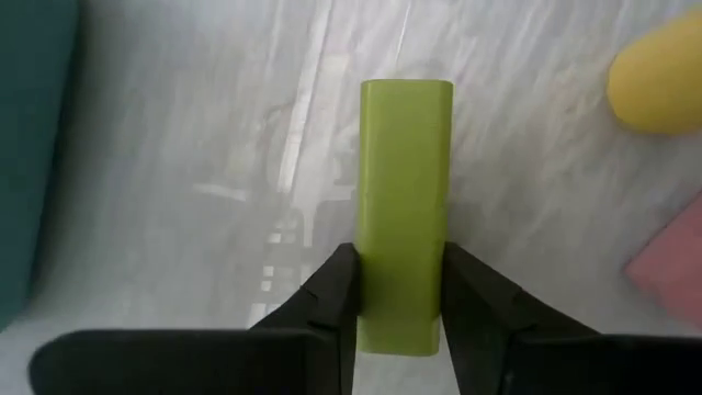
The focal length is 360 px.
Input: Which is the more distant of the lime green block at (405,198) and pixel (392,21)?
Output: pixel (392,21)
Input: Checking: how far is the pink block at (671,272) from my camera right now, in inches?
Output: 3.8 in
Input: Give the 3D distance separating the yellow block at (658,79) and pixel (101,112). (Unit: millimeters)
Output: 165 mm
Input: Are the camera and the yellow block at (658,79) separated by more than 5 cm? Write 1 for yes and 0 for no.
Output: 1
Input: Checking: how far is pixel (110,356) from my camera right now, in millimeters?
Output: 36 mm
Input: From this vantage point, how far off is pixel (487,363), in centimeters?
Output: 6.5 cm
